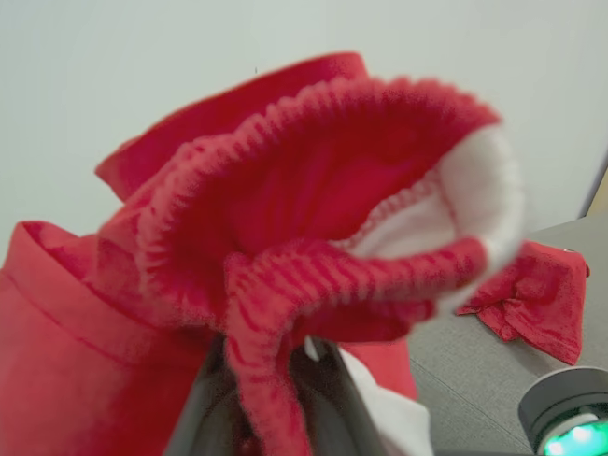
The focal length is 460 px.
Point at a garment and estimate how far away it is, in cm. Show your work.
Pixel: (528, 303)
Endpoints: (516, 338), (549, 247)
Size in the image = sqrt((549 - 516)^2 + (338 - 247)^2) = 97 px
Real size ≈ 11.2 cm
Depth = focal length * real size / size in the image = 460 * 11.2 / 97 = 53.1 cm
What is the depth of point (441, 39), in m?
0.84
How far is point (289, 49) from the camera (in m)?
0.68
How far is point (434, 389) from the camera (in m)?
0.52
